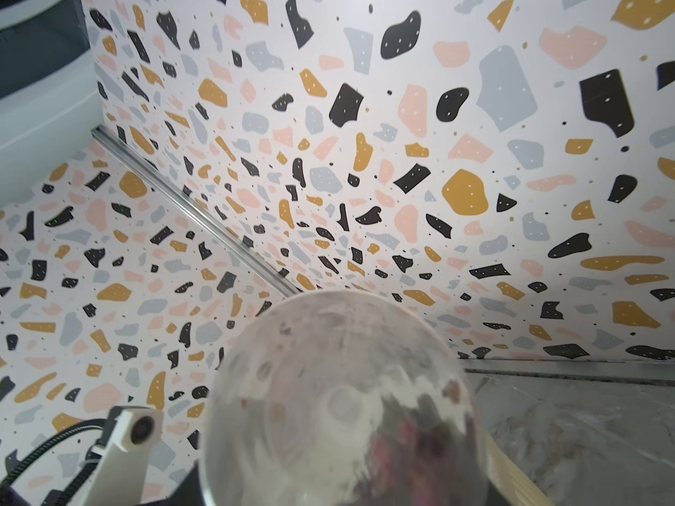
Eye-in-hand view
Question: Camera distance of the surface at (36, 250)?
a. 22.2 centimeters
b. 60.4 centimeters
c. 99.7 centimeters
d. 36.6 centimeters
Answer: b. 60.4 centimeters

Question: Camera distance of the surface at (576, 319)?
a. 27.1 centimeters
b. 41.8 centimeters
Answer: b. 41.8 centimeters

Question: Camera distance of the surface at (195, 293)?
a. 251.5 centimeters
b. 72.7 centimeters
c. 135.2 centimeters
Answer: b. 72.7 centimeters

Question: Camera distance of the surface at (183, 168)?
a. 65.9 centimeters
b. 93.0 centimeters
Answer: a. 65.9 centimeters

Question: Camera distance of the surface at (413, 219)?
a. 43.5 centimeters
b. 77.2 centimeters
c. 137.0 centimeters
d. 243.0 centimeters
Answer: a. 43.5 centimeters

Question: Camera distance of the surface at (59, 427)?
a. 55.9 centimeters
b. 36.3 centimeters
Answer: a. 55.9 centimeters

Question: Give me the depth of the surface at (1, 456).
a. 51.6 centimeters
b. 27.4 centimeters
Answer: a. 51.6 centimeters

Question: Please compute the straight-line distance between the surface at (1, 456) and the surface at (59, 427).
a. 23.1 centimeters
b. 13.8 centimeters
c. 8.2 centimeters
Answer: c. 8.2 centimeters

